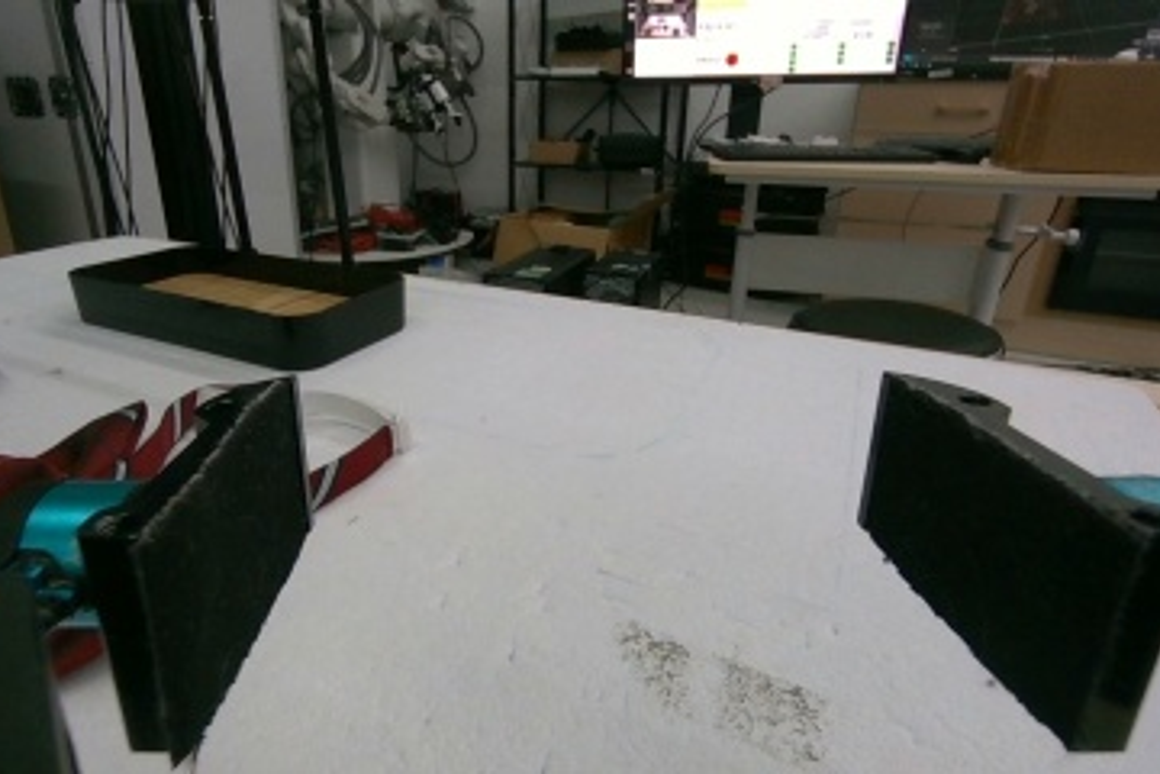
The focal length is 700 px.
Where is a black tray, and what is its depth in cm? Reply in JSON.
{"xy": [269, 340], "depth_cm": 35.8}
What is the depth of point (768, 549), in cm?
22.1
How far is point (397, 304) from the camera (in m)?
0.407
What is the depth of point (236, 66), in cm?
226.8
